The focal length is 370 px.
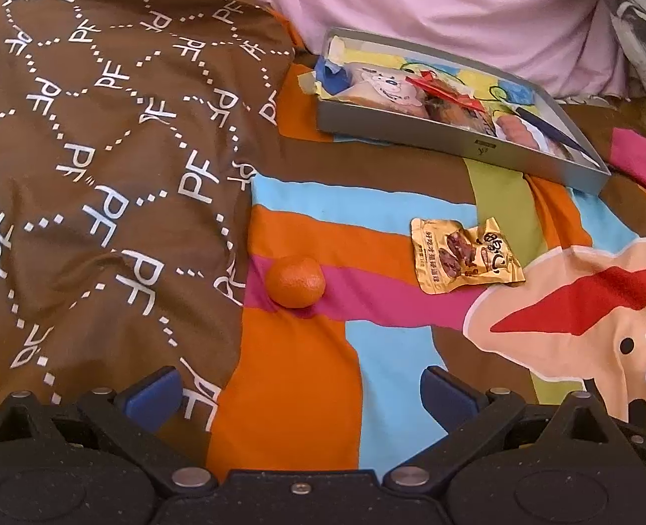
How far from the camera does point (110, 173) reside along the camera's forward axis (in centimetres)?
20.4

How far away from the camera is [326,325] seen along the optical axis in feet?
0.752

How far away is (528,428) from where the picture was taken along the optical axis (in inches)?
3.09

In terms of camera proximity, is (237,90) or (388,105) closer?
(237,90)

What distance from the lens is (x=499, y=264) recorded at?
0.952 ft

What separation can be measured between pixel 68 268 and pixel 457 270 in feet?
0.904

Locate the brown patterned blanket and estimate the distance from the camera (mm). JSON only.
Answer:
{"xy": [63, 170], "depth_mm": 212}

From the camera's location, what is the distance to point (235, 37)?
33.4 centimetres

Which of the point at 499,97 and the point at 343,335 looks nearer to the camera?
the point at 343,335

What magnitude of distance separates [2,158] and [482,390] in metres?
0.353

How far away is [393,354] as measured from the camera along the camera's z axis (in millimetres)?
220

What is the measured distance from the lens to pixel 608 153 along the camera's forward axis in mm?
368

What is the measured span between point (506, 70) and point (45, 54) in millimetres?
624

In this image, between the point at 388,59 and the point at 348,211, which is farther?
the point at 388,59

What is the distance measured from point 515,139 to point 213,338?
36.4 cm

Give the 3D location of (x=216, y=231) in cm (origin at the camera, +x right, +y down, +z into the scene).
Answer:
(-6.9, -2.0, 23.3)

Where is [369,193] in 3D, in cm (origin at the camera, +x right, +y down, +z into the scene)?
(3.9, -5.7, 30.6)

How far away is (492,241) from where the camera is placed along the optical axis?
297 mm
